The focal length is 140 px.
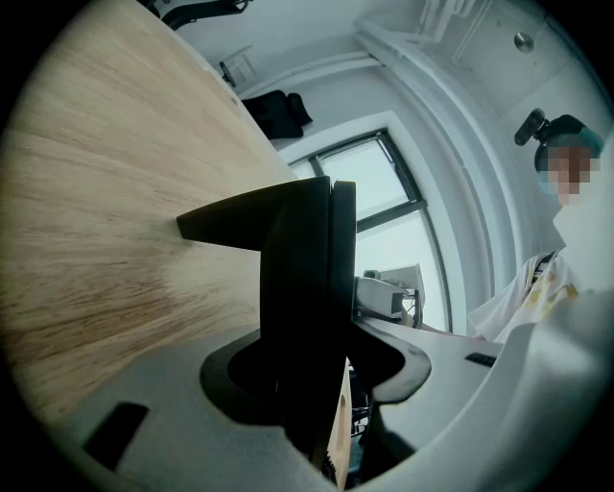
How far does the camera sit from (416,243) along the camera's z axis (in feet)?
4.032

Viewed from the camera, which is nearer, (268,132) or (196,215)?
(196,215)

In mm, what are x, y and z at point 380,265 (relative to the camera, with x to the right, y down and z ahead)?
(676, 189, 1309)

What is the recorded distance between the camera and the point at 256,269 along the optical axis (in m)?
0.136

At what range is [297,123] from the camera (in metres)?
1.011

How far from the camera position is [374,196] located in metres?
1.277

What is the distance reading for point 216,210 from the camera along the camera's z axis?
73 millimetres

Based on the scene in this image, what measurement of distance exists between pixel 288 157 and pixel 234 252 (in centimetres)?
144.3

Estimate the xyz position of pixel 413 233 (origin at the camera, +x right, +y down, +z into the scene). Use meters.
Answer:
(0.994, -0.125, 1.230)

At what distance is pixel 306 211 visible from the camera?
0.067m

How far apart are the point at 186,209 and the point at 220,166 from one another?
7.7 cm

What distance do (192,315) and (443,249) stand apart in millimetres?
1676

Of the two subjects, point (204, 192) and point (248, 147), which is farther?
point (248, 147)

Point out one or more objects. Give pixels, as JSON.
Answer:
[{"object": "person", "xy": [537, 287]}, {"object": "black chair", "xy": [274, 111]}, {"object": "wooden tabletop", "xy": [97, 202]}, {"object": "window", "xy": [379, 187]}]

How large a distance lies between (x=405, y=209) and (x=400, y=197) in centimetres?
14.1

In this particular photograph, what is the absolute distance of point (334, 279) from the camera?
0.067m

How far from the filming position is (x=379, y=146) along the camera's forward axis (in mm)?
1227

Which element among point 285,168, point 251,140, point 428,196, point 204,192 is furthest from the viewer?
point 428,196
